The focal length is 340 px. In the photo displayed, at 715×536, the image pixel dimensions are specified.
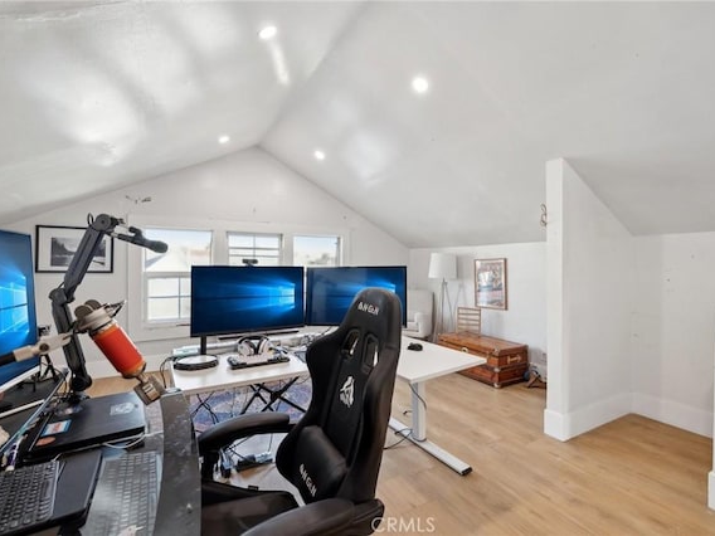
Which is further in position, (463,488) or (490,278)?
(490,278)

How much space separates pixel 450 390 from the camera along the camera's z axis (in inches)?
141

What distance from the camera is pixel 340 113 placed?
3296 millimetres

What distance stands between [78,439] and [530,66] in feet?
9.14

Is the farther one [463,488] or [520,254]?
[520,254]

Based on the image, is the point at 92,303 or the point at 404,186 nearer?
the point at 92,303

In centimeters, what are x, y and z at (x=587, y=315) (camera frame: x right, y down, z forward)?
(181, 37, 271)

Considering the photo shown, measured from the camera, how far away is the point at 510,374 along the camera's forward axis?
370cm

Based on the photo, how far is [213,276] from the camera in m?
2.02

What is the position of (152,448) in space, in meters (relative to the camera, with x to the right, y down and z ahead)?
(-0.63, 0.55, 1.05)

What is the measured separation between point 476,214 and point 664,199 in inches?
65.4

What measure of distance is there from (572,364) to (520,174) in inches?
63.3

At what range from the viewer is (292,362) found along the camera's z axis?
199 cm

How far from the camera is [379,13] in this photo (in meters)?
2.23

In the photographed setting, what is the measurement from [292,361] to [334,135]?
257cm

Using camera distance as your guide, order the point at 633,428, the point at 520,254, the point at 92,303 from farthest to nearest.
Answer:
the point at 520,254 → the point at 633,428 → the point at 92,303

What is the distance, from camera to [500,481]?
208 centimetres

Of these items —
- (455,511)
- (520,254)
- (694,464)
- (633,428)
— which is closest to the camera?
(455,511)

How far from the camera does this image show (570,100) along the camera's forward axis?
7.13 feet

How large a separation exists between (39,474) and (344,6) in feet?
8.53

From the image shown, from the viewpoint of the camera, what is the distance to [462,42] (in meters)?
2.17

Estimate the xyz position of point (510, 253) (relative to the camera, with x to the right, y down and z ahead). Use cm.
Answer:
(187, -18, 420)

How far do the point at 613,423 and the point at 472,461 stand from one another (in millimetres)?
1453
